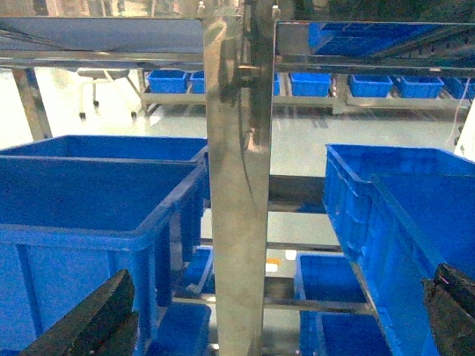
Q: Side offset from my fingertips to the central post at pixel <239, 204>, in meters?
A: 0.016 m left.
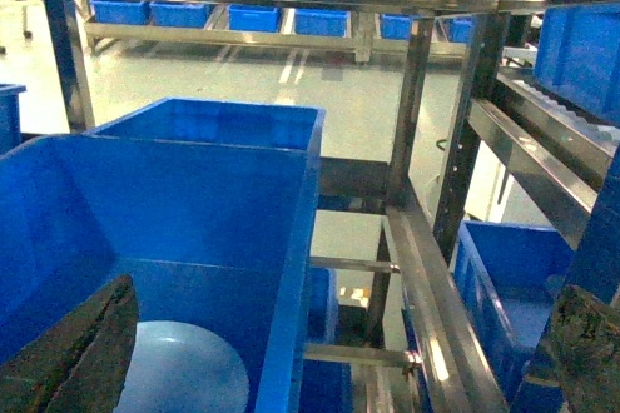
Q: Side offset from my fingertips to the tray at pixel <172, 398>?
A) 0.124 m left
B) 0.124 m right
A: A
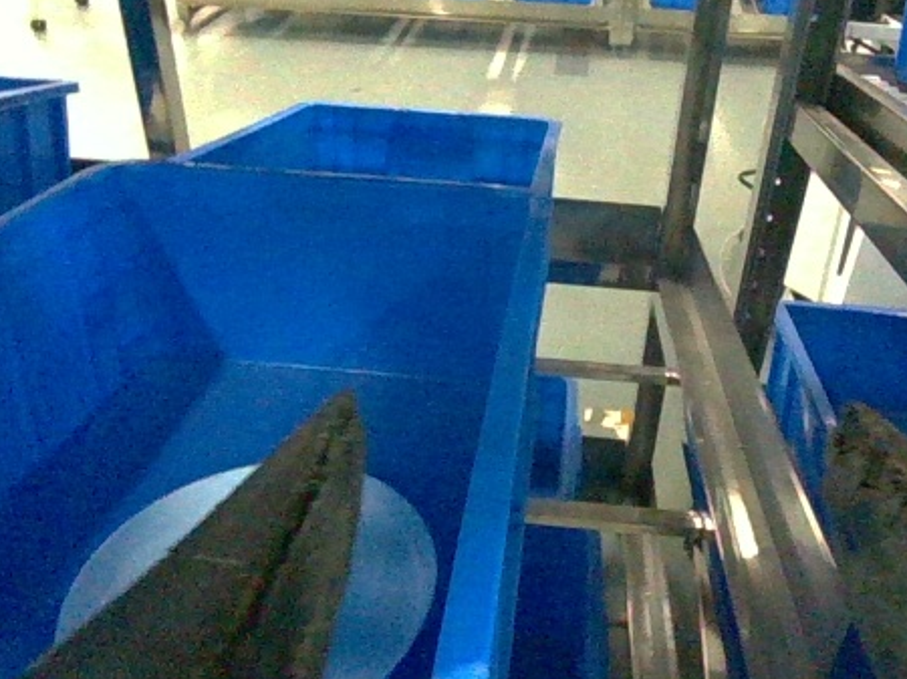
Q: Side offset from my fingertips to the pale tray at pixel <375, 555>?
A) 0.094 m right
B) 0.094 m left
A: B
